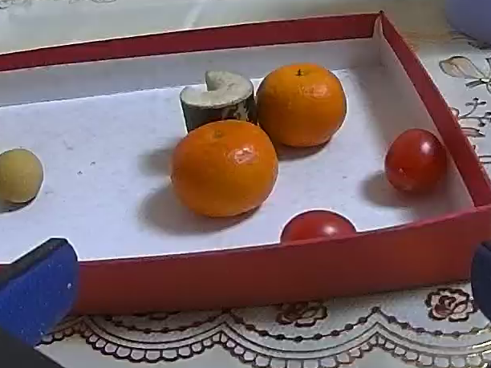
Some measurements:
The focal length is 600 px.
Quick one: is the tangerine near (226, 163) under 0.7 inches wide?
No.
